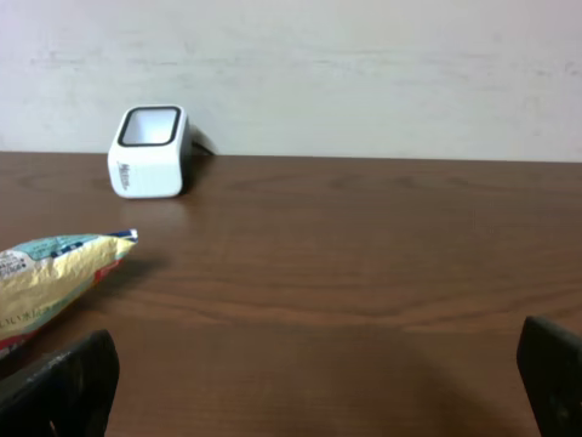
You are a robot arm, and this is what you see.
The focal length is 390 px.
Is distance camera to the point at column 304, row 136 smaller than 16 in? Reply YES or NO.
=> NO
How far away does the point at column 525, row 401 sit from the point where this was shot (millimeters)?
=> 248 mm
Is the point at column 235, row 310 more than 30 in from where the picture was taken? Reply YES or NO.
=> NO
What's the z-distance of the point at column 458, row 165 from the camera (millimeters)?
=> 564 mm
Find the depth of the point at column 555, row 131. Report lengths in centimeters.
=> 54.5 cm
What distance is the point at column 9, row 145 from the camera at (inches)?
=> 26.0 in
